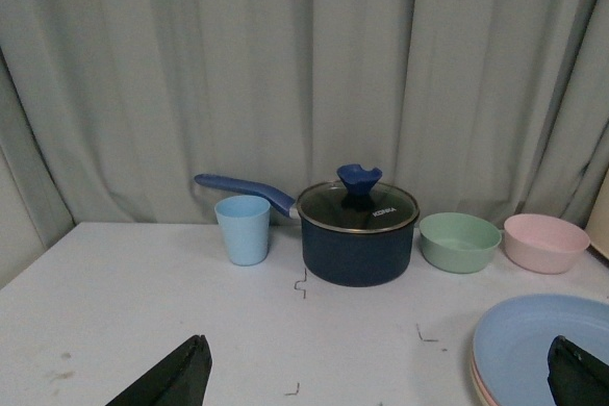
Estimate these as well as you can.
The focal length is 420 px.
The gripper's remaining advance to be level with the pot near (357, 220) is 40.1 cm.
Horizontally, the blue plate near (514, 333) is offset from the gripper to the right.
Counting only the direction the gripper points, the blue plate near (514, 333) is ahead of the jaw tips by 27.6 cm.
